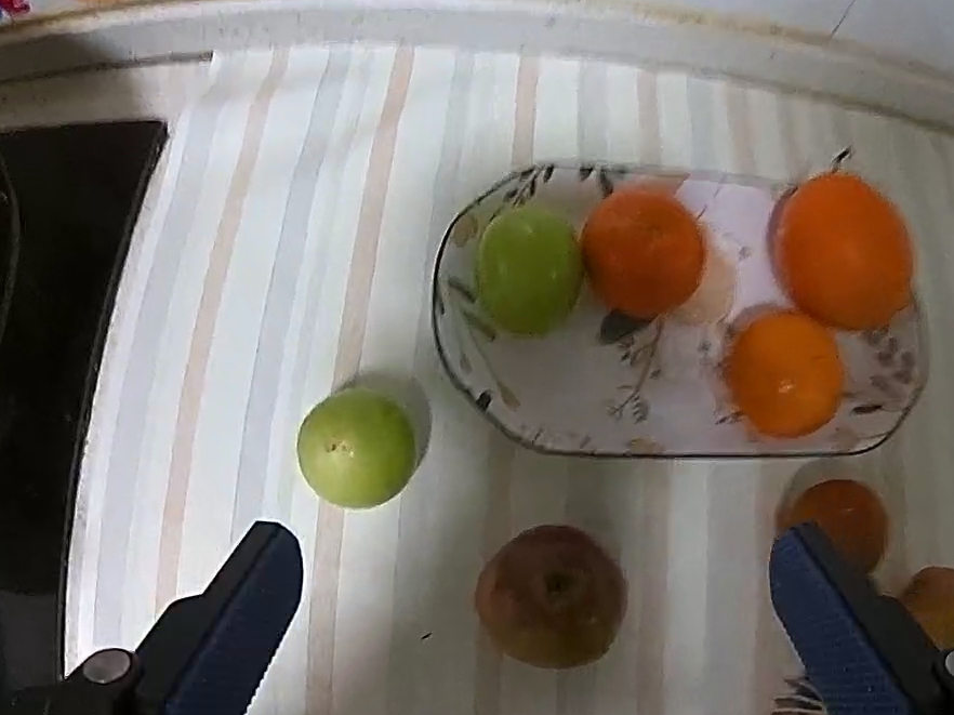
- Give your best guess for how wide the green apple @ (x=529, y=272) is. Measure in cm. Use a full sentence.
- A gripper closing on the green apple @ (x=529, y=272) needs an opening of about 5.2 centimeters.
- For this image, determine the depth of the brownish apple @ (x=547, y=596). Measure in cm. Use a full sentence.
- From the viewpoint of this photo, the brownish apple @ (x=547, y=596) is 25.6 centimeters away.
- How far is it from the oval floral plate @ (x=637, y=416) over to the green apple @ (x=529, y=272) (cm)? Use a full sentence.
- A string stretched from the oval floral plate @ (x=637, y=416) to the green apple @ (x=529, y=272) would measure 9.2 centimeters.
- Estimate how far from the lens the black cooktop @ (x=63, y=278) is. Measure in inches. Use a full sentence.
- The range from the camera to the black cooktop @ (x=63, y=278) is 12.9 inches.
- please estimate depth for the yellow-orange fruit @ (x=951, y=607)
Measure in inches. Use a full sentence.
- From the viewpoint of this photo, the yellow-orange fruit @ (x=951, y=607) is 10.7 inches away.
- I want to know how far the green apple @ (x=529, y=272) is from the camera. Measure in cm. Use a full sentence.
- The distance from the camera to the green apple @ (x=529, y=272) is 30.1 centimeters.
